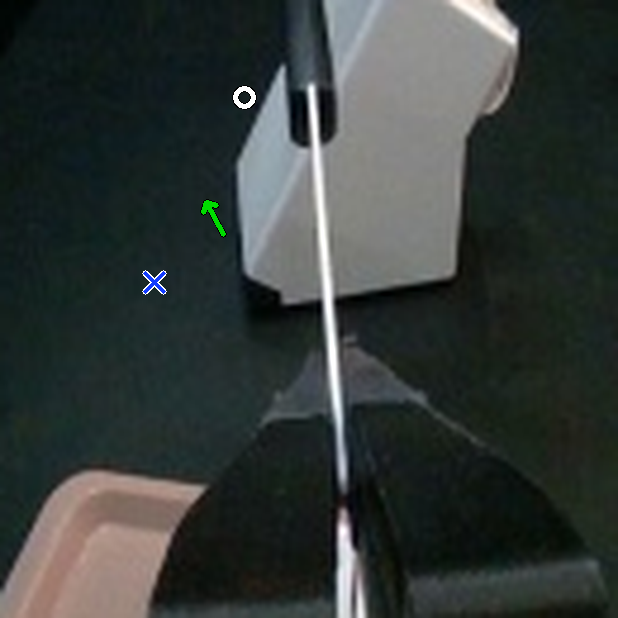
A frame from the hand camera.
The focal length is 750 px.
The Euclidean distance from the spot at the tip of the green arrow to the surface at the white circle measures 0.087 metres.
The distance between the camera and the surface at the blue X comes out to 0.388 metres.
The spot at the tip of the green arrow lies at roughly 0.423 metres from the camera.
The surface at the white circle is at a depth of 0.485 metres.
